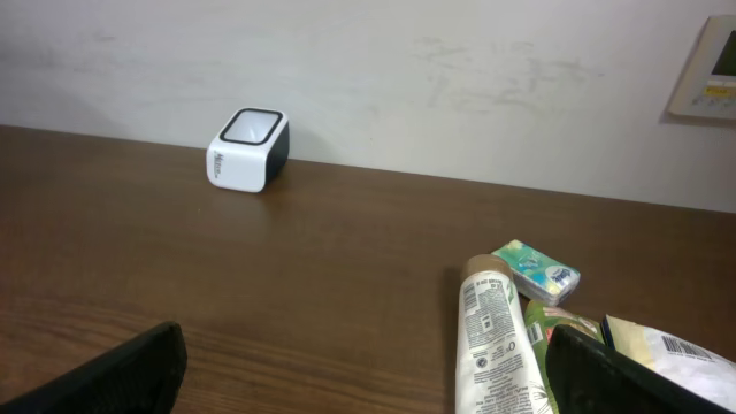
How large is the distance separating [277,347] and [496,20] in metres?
0.493

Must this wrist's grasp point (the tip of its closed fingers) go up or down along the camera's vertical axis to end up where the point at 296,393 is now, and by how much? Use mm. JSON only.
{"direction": "down", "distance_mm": 102}

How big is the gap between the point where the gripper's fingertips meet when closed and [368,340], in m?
0.235

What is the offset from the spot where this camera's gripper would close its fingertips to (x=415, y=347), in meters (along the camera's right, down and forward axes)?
(0.043, 0.085, 0.218)

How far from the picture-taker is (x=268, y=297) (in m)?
0.355

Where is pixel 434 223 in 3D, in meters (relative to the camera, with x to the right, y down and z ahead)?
(0.092, 0.024, 0.494)

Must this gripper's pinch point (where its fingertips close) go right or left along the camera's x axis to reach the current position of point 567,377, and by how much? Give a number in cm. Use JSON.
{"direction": "right", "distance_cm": 4.7}

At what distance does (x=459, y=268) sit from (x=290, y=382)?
0.716 feet

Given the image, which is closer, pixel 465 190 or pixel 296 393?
pixel 296 393

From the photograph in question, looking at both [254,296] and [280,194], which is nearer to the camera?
[254,296]

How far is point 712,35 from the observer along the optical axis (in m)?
0.475

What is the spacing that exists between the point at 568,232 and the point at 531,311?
0.220 m

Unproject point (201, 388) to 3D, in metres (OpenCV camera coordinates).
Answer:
(-0.118, 0.132, 0.268)

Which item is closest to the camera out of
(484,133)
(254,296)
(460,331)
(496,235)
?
(460,331)

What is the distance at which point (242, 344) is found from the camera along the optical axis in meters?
0.304

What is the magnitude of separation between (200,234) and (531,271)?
0.367m

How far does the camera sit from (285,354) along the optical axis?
0.298 m

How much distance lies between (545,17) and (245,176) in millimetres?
464

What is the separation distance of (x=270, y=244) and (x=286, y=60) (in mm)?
312

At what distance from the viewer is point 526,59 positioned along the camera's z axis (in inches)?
20.70

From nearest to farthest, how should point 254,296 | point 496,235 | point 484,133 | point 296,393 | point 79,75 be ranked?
point 296,393 < point 254,296 < point 496,235 < point 484,133 < point 79,75

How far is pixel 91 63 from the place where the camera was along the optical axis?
0.639m

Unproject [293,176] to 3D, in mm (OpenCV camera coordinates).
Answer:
(-113, -46, 594)

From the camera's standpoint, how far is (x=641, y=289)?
401mm

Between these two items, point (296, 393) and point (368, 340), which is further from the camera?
point (368, 340)

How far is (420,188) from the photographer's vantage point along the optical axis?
23.18 inches

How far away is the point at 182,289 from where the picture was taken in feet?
1.164
